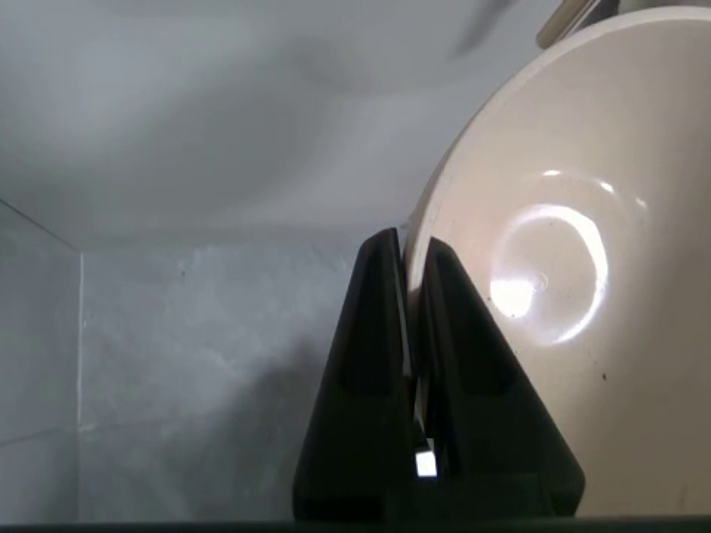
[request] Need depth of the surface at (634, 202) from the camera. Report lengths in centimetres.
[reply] That's 17.7 cm.
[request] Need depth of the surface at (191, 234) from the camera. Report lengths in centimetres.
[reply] That's 63.3 cm.
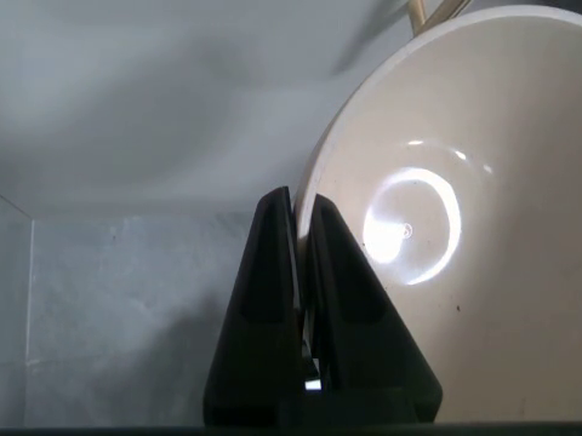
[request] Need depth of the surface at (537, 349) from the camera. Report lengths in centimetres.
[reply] That's 17.5 cm.
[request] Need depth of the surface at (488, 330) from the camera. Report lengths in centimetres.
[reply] That's 18.5 cm.
